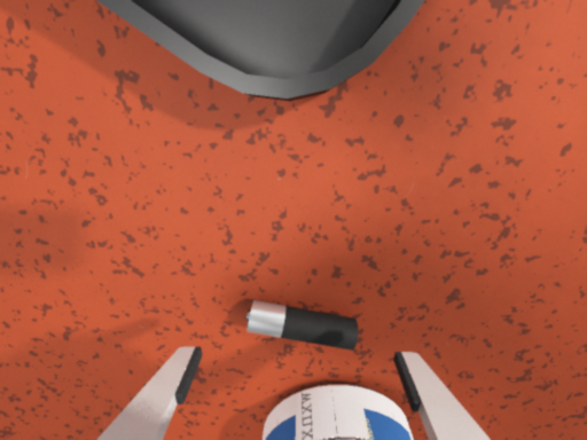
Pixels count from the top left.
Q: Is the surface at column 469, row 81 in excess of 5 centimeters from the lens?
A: yes
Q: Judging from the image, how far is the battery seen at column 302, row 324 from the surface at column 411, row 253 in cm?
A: 5.8 centimeters
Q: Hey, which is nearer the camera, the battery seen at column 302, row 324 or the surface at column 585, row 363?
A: the battery seen at column 302, row 324
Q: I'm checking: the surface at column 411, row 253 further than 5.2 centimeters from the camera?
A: yes
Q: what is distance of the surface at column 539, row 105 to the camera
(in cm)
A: 10.0 centimeters
